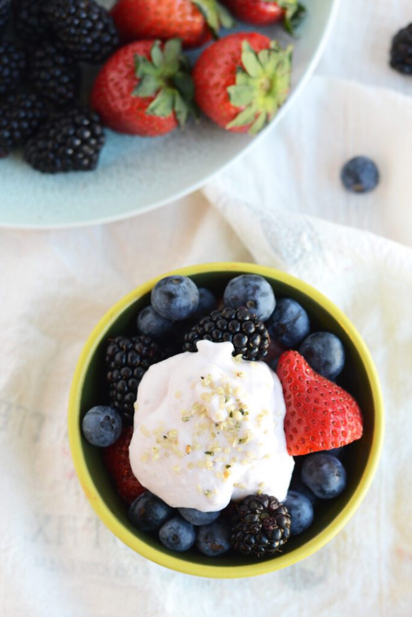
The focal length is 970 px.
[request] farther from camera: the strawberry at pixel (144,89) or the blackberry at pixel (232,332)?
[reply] The strawberry
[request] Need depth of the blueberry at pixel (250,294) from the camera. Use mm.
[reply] 304 millimetres
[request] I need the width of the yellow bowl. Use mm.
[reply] 100 millimetres
